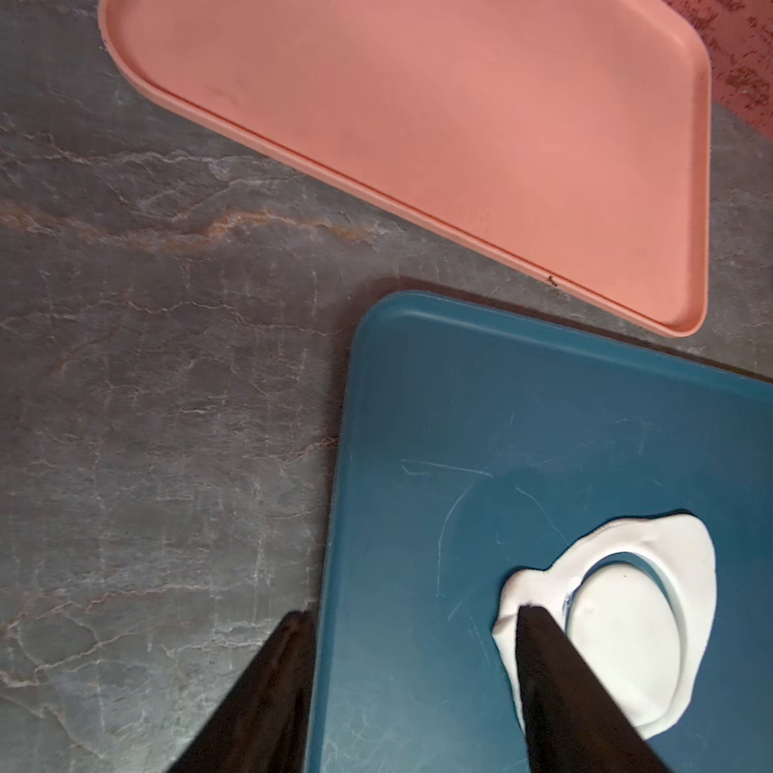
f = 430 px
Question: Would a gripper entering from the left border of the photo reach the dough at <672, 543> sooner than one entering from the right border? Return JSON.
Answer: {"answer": "no"}

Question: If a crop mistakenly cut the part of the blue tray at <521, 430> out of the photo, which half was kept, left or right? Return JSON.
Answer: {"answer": "left"}

